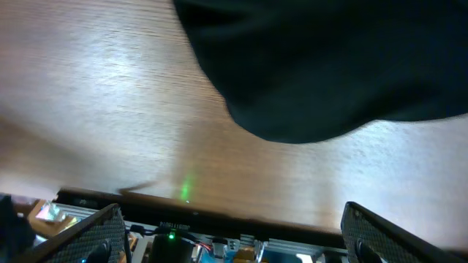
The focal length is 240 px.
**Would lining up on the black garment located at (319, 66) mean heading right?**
Yes.

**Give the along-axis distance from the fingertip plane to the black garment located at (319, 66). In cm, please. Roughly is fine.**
5cm.

